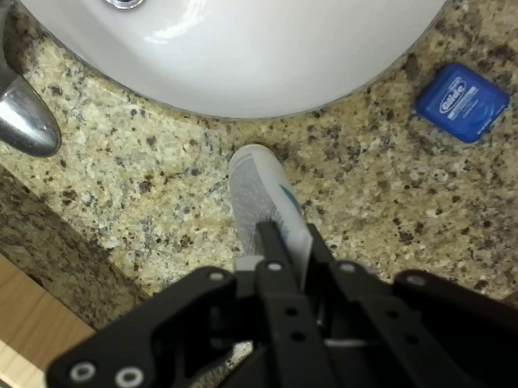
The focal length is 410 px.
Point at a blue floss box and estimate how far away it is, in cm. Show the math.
Pixel: (462, 102)
Edges: (431, 82), (492, 122)
Span in pixels = sqrt((492 - 431)^2 + (122 - 82)^2) = 73 px
Real span ≈ 5.0 cm
Distance from the camera = focal length * real span / span in pixels = 410 * 5.0 / 73 = 28.1 cm
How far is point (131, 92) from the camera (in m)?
0.32
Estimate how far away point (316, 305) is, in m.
0.14
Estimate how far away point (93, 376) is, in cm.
8.2
